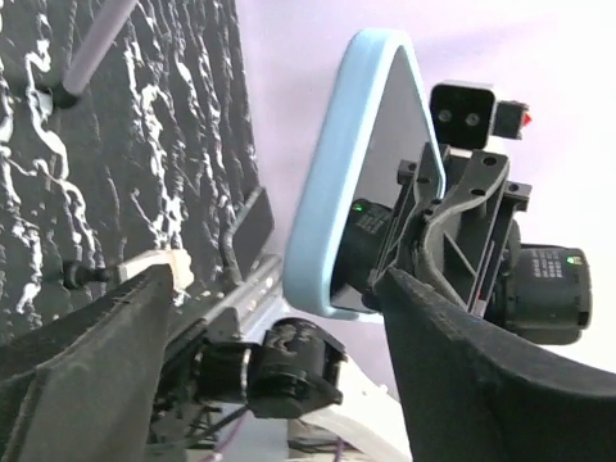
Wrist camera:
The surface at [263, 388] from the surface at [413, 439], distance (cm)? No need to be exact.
approximately 36 cm
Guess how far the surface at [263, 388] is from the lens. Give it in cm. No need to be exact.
approximately 45 cm
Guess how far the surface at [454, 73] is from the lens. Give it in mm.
approximately 639 mm
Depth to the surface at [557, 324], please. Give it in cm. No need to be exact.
approximately 32 cm
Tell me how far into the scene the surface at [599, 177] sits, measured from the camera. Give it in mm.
approximately 626 mm
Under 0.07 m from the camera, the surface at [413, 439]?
no
